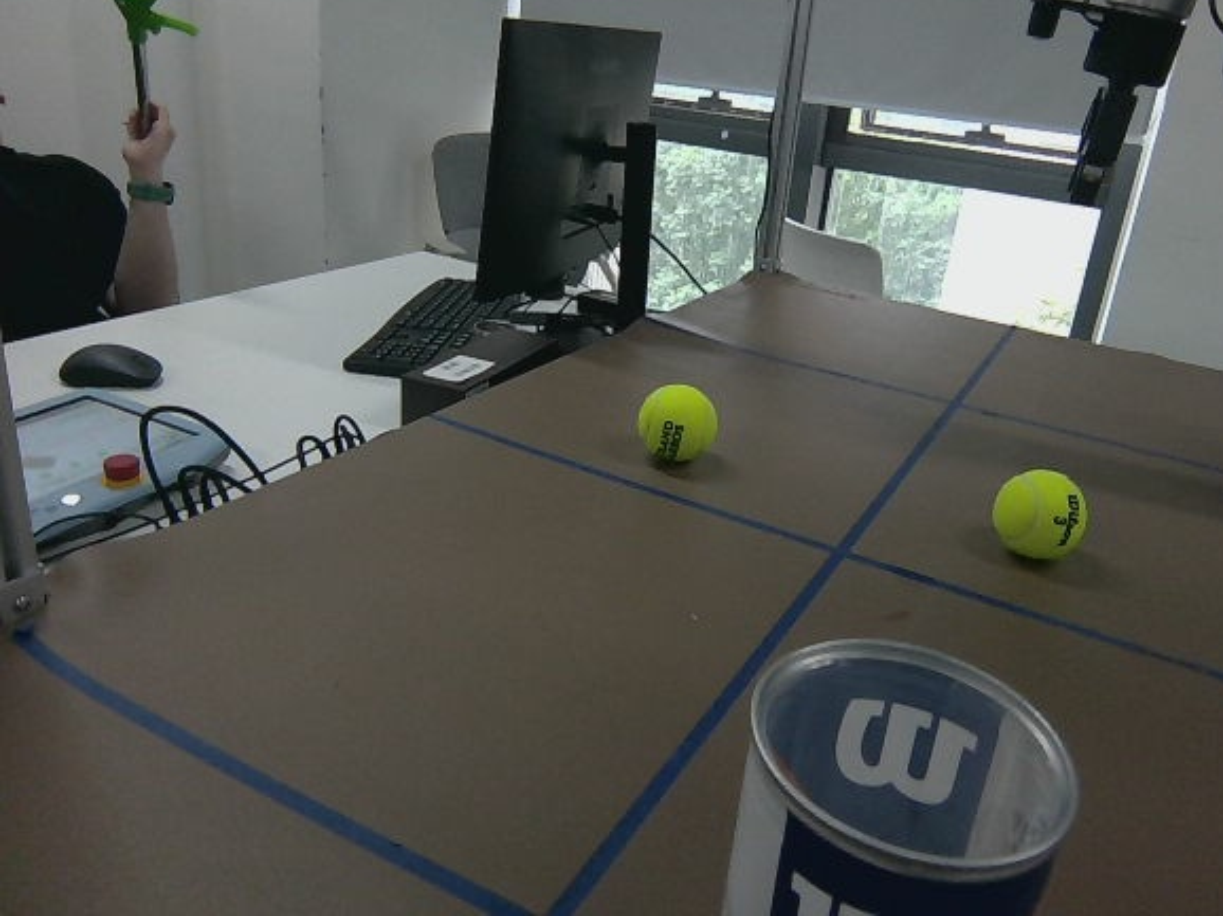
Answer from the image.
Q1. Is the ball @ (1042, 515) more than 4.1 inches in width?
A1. No

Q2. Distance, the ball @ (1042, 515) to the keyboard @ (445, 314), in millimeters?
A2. Approximately 978 millimeters.

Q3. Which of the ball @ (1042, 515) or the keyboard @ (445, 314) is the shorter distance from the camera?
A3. The closer one is the ball.

